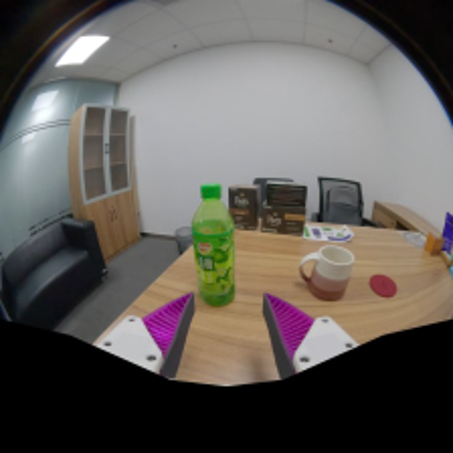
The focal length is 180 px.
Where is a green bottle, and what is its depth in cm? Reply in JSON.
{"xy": [213, 247], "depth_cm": 23.8}
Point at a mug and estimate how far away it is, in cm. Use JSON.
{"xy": [326, 269], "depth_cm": 24.9}
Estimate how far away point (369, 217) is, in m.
1.44
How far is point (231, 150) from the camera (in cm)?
168.6
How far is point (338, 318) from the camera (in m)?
0.22
